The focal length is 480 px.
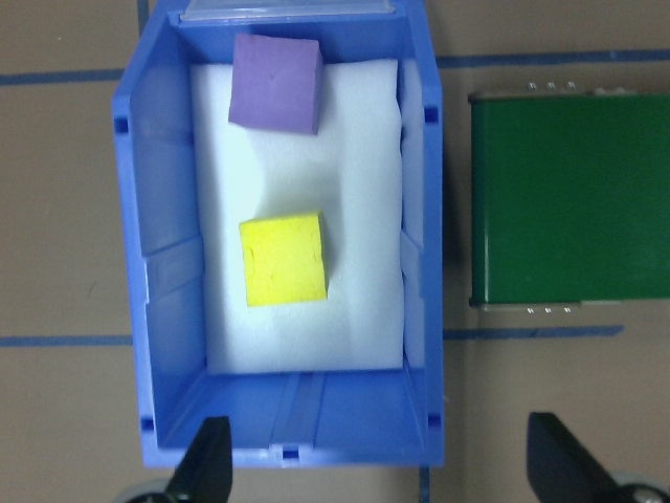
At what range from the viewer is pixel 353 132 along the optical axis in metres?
0.40

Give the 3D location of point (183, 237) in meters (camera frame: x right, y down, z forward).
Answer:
(-0.122, -0.011, 0.379)

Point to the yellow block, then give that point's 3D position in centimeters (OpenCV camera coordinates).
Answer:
(284, 260), at (-4.0, 0.6, 35.3)

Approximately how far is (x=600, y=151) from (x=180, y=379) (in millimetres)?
356

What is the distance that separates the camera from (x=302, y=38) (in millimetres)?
369

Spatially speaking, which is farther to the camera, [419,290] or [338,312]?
[338,312]

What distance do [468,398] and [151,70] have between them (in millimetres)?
384

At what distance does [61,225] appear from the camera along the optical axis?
0.45m

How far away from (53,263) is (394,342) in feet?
1.07

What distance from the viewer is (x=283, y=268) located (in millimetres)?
354

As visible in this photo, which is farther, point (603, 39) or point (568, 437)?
point (603, 39)

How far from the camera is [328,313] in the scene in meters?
0.42

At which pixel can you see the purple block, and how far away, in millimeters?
(274, 83), 358 millimeters

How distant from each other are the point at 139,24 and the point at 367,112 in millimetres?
218

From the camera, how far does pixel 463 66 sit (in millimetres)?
417

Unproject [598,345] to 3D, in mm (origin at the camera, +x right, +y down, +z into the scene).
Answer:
(238, 86, 445)

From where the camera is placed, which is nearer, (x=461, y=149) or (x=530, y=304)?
(x=530, y=304)

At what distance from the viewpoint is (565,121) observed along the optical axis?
35.2 centimetres

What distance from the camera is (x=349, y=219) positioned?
410 mm
